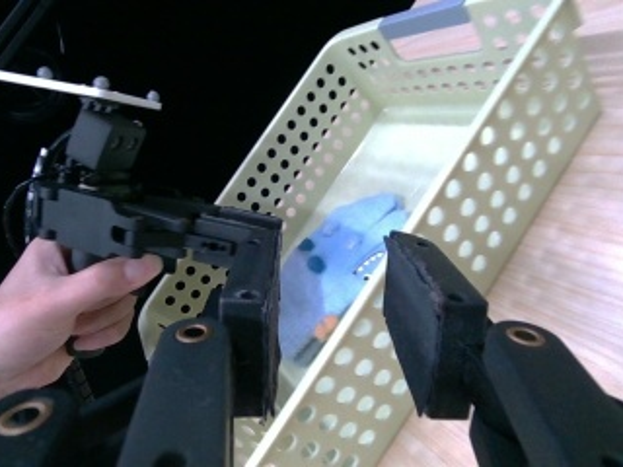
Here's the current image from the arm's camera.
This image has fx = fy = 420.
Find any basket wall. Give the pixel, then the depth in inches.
x=505, y=164, 8.3 in
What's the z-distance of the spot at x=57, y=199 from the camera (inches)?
Maybe 8.5 in.
